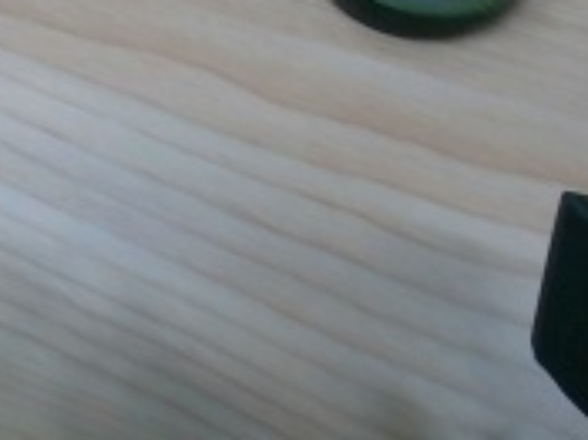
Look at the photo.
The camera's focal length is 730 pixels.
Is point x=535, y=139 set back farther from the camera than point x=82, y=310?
yes
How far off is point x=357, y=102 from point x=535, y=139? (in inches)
1.4 in
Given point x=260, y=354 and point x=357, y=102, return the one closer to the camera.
point x=260, y=354
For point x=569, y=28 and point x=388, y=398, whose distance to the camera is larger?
point x=569, y=28
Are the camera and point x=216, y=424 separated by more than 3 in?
yes
